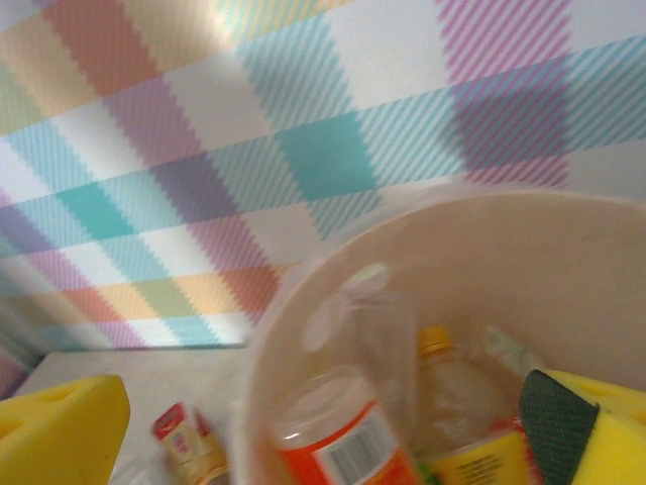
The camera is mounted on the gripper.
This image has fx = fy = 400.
| the surface at [302, 202] camera distance (centimetres) | 45.7 |
| the surface at [187, 437] range from camera (centimetres) | 49.3 |
| camera range to the orange-labelled bottle seen at [348, 434] (centimetres) | 18.5 |
| more distant of the surface at [434, 251] / the surface at [111, 434] | surface at [434, 251] |
| Distance (the orange-labelled bottle seen at [348, 434], the surface at [111, 434]) (centimetres) | 12.4 |
| distance the surface at [394, 130] to the surface at [571, 316] (centimetres) | 21.6 |
| the surface at [623, 269] observed depth (centimetres) | 24.6 |
